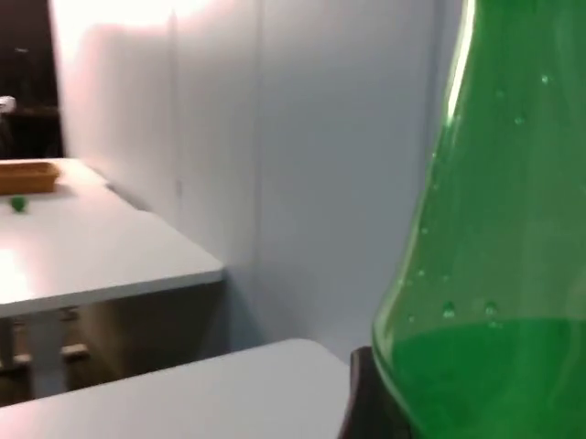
The shallow tan tray at (x=23, y=175) — depth? No need to be exact. Spell it out. One hundred sixty-five centimetres.
The spot at pixel (x=105, y=237) closer than the spot at pixel (x=321, y=347)? Reply YES or NO. NO.
Which is nearest the camera out of the spot at pixel (x=439, y=26) and the spot at pixel (x=231, y=61)? The spot at pixel (x=439, y=26).
